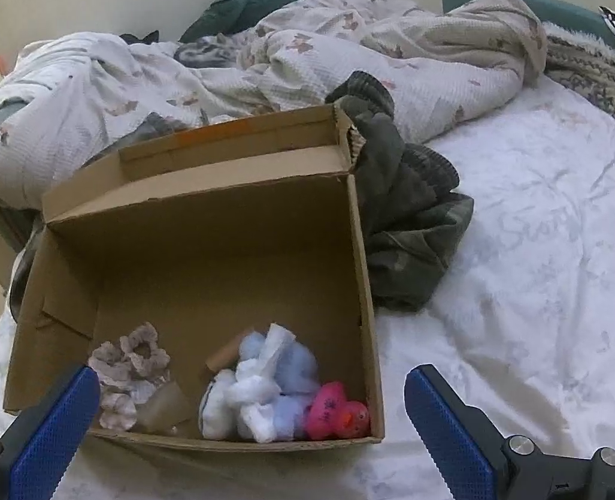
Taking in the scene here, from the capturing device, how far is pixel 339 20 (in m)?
0.880

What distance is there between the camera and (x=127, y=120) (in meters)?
0.541

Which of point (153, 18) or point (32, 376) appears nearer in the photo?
point (32, 376)

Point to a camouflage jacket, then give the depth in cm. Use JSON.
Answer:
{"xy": [407, 220], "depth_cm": 34.7}

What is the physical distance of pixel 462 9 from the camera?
2.321 feet

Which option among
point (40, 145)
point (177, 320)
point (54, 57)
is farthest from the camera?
point (54, 57)

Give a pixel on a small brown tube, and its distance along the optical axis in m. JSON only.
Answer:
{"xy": [222, 354], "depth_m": 0.295}

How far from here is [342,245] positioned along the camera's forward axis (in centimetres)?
34.7

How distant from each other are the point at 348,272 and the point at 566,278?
242 mm

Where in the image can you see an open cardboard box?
[353, 243]

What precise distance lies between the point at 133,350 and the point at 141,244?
104 millimetres

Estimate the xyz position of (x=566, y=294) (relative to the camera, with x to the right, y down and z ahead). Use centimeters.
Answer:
(26.8, 4.1, 30.8)

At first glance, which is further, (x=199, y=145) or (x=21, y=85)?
(x=21, y=85)

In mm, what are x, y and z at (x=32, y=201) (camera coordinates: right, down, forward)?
(-456, -88, 488)

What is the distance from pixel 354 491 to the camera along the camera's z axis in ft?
0.710

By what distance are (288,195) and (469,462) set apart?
237 millimetres

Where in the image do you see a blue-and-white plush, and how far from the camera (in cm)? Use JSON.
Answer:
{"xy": [267, 389], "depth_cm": 23.6}

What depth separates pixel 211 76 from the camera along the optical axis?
69.8 centimetres

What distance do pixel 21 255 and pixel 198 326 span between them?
0.438 metres

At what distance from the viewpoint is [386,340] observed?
1.065ft

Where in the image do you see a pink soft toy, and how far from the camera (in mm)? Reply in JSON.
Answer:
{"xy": [336, 414], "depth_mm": 237}

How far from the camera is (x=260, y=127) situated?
0.427 metres

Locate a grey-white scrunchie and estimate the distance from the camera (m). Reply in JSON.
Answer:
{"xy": [130, 370], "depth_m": 0.282}
